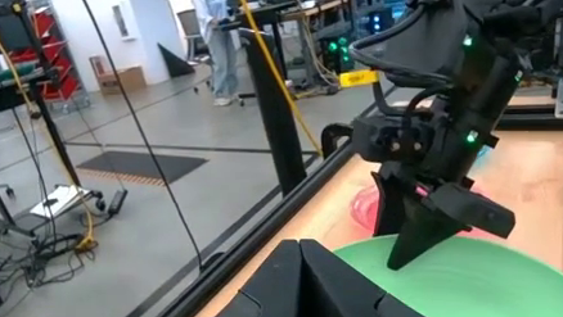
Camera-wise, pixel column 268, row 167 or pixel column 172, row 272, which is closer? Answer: Of the two, pixel column 268, row 167 and pixel column 172, row 272, the one nearest the camera is pixel column 172, row 272.
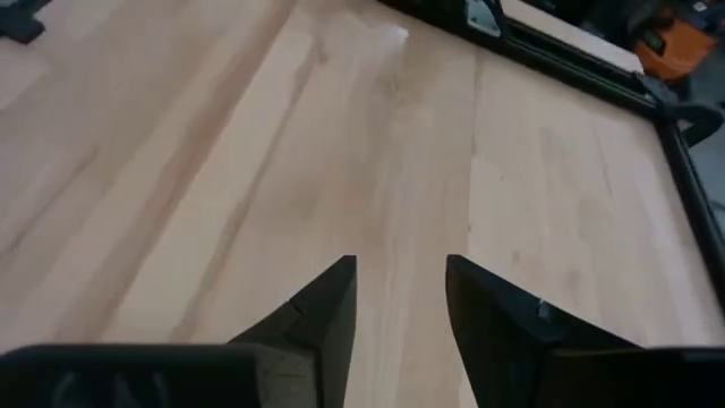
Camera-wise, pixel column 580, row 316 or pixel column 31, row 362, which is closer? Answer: Of the two, pixel column 580, row 316 and pixel column 31, row 362, the one nearest the camera is pixel column 31, row 362.
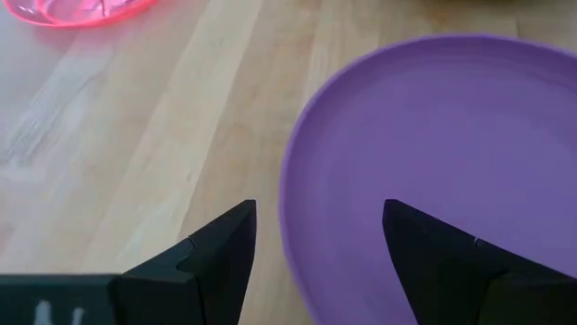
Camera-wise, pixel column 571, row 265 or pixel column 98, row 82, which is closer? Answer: Of the two, pixel column 571, row 265 and pixel column 98, row 82, the one nearest the camera is pixel column 571, row 265.
